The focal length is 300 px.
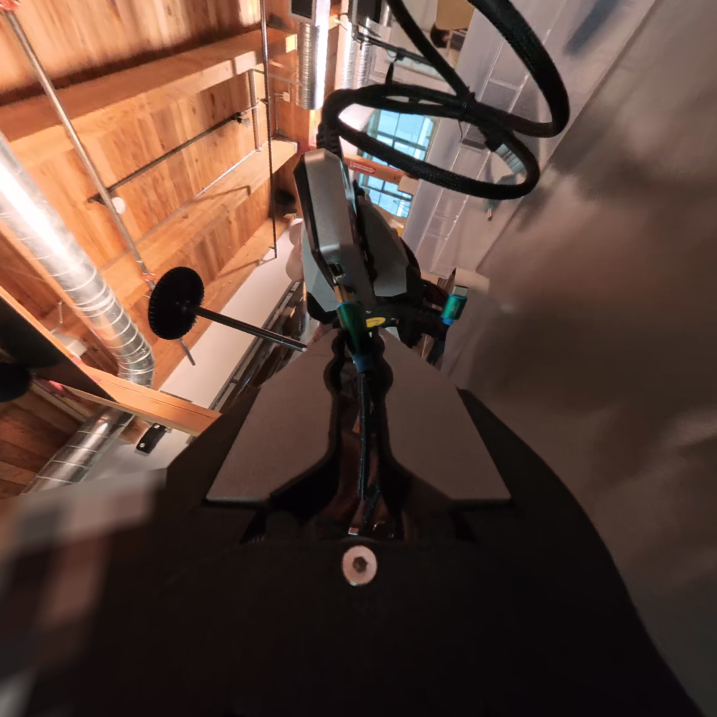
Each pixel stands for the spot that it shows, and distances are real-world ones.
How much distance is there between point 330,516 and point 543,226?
410mm

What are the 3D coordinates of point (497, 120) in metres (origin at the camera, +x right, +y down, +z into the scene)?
(0.068, -0.117, 0.148)

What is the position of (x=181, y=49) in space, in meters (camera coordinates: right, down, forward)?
(-1.681, -2.932, 2.854)

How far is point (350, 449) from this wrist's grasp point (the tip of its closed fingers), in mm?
377

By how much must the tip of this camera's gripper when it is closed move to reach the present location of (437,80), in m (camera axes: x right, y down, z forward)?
(1.110, -3.914, 4.092)

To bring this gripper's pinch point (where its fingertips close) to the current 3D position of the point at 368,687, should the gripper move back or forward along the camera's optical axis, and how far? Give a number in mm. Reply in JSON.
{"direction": "back", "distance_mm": 115}

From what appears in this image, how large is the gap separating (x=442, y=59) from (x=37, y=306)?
3514 millimetres

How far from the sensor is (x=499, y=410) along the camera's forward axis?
0.199 metres

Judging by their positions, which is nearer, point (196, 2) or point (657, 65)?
point (657, 65)

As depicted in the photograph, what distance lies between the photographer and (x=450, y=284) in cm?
41.1

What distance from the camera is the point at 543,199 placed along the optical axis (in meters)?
0.248

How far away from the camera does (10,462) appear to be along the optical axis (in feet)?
8.211

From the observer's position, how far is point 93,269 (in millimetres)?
1905

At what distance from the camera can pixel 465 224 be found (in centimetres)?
34.0

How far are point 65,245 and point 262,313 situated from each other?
2.928 meters

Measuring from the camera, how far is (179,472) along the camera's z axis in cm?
6.9

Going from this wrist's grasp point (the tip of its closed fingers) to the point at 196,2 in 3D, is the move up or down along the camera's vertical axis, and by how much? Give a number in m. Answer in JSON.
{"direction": "up", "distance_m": 3.339}

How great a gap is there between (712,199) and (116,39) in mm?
3814

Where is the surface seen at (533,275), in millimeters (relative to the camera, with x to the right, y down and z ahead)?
(127, -60, 219)

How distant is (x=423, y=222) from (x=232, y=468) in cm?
34.6

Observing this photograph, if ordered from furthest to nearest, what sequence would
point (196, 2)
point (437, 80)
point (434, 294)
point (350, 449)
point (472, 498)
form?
point (437, 80), point (196, 2), point (350, 449), point (434, 294), point (472, 498)

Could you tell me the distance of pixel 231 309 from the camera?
14.780 feet

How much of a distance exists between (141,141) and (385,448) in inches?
153.88

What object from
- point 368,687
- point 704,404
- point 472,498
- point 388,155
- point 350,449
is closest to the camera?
point 368,687

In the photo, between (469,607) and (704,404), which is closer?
(469,607)

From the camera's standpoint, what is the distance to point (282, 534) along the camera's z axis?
0.057 m
